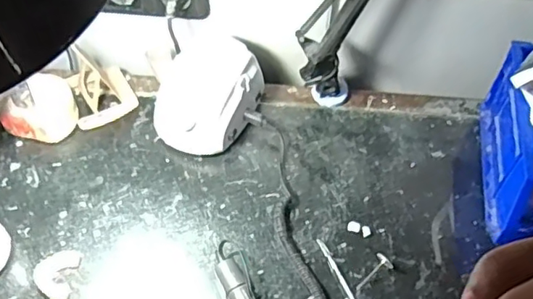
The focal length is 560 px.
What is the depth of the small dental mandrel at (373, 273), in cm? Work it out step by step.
Endpoints: (355, 288), (393, 264)
Physical size ≈ 5.1 cm
Size in pixels = √((393 − 355)² + (288 − 264)²) = 45 px
Depth = focal length × physical size / size in pixels = 560 × 5.1 / 45 = 63.5 cm
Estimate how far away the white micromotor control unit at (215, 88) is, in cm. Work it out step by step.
Endpoints: (209, 36), (209, 156)
Physical size ≈ 15.5 cm
Size in pixels = 156 − 36 = 120 px
Depth = focal length × physical size / size in pixels = 560 × 15.5 / 120 = 72.3 cm
